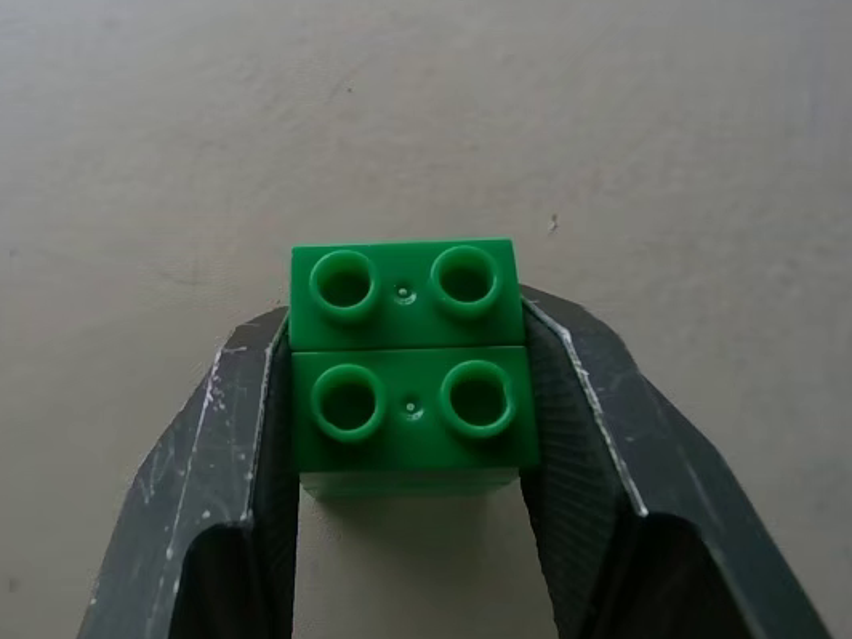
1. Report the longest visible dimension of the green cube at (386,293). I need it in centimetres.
3.2 centimetres
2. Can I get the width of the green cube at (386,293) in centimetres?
1.5 centimetres
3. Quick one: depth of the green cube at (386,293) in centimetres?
8.8 centimetres
